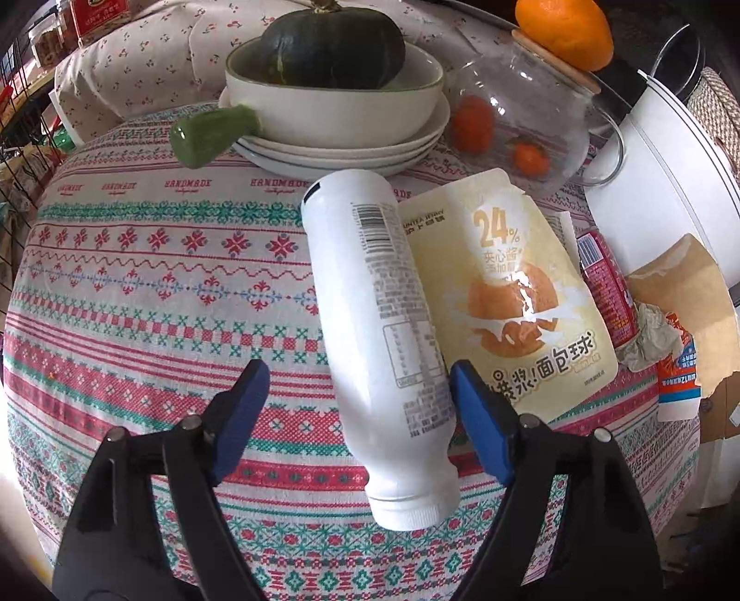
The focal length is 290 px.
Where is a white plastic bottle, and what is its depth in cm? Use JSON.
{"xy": [383, 333], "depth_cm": 10.1}
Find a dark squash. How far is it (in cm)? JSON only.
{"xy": [333, 46], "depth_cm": 11.6}
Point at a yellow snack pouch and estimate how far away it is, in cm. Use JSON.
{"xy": [503, 296], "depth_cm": 13.8}
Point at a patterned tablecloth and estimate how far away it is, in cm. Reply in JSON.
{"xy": [153, 287], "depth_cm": 13.5}
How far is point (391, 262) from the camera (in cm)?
11.3
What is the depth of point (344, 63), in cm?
12.3
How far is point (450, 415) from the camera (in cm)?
9.6
